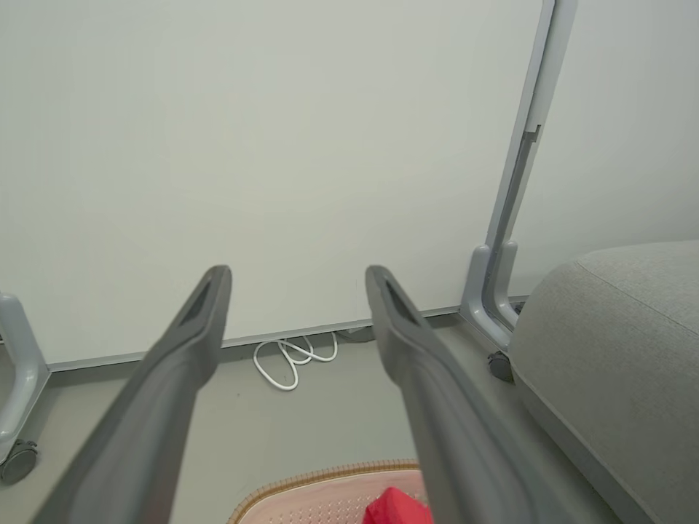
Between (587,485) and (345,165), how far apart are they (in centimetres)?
66.6

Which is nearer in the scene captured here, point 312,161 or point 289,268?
point 312,161

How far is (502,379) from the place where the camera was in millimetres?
813

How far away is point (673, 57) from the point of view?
2.553 ft

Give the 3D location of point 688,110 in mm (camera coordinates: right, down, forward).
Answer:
(786, -353, 865)

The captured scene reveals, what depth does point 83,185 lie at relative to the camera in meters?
0.509

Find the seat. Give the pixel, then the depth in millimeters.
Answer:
(666, 350), 447 millimeters

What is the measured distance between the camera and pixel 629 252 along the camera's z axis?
595mm

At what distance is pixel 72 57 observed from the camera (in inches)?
17.03

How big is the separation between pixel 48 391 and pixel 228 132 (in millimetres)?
650

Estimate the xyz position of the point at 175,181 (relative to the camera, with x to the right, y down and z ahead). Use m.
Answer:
(-0.287, -0.133, 0.555)

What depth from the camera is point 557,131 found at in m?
0.774

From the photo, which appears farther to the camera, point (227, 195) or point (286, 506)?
point (227, 195)

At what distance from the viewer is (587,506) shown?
58.4 cm

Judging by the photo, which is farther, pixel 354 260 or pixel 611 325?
pixel 354 260

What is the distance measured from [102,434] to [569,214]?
1.026 m

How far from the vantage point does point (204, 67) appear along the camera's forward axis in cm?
49.6

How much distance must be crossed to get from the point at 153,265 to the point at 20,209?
21.8cm
